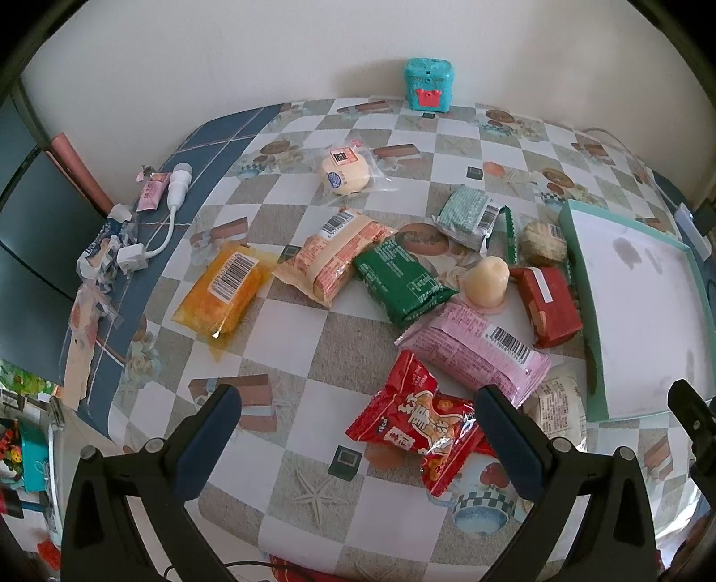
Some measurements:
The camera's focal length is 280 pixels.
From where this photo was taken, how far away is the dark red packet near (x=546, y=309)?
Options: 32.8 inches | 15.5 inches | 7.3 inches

7.3 inches

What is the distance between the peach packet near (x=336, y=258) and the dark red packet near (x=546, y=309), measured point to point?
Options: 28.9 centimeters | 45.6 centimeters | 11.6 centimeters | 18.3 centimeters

18.3 centimeters

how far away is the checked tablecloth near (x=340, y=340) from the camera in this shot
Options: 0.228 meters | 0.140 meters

0.228 meters

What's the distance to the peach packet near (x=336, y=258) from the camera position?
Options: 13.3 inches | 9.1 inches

9.1 inches

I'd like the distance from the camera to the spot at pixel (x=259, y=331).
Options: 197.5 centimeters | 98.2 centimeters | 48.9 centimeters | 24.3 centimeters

24.3 centimeters

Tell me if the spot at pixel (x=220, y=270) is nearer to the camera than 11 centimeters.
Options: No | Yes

No

